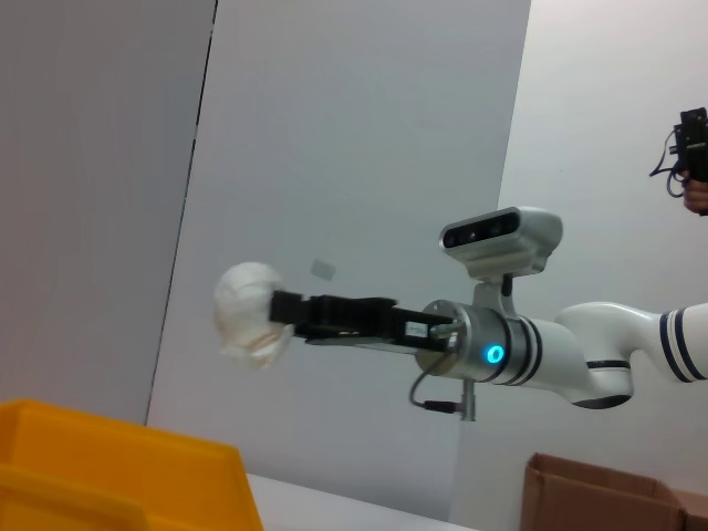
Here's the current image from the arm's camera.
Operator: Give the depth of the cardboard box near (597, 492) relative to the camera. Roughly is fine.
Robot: 224cm, roughly.
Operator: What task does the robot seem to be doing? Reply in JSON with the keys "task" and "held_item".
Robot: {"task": "picking up and moving an item", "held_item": "a whitish, rounded, crumpled-looking object"}
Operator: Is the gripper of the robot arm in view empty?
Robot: No, it is holding a whitish object.
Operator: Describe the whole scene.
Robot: A white robot arm with dark bands and a camera mounted on it reaches in from the right, holding a whitish, rounded object in its black gripper. A yellow-orange bin is at the lower left, and brown cardboard boxes are at the lower right. Behind them is a plain, pale wall with visible panel seams, and some dark equipment shows at the right edge.
